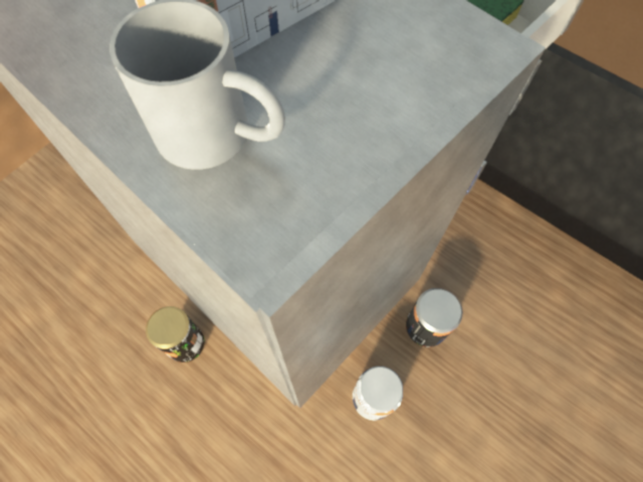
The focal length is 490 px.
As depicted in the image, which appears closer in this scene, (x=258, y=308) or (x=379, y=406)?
(x=258, y=308)

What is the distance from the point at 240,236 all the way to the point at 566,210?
90.4 cm

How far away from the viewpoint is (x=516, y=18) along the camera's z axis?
0.559m

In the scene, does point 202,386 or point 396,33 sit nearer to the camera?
point 396,33

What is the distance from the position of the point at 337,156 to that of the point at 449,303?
487mm

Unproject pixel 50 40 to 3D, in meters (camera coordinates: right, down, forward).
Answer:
(-0.223, -0.165, 0.400)

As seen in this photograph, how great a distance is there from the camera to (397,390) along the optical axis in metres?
0.713

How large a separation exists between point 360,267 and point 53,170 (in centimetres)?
84.3

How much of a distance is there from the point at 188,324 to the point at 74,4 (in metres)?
0.468

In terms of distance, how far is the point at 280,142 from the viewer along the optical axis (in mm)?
360

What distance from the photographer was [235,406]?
0.811 metres

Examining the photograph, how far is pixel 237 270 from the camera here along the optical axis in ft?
1.041

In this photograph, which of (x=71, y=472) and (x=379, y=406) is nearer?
(x=379, y=406)

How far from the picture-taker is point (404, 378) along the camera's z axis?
2.728 ft

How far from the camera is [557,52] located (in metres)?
0.782

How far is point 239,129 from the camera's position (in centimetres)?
33.5

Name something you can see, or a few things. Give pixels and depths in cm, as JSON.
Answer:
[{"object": "jar", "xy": [378, 393], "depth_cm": 71.1}, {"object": "can", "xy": [175, 334], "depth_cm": 73.7}, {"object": "mug", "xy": [196, 103], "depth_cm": 29.1}]

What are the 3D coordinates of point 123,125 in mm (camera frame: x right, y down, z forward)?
(-149, -87, 365)
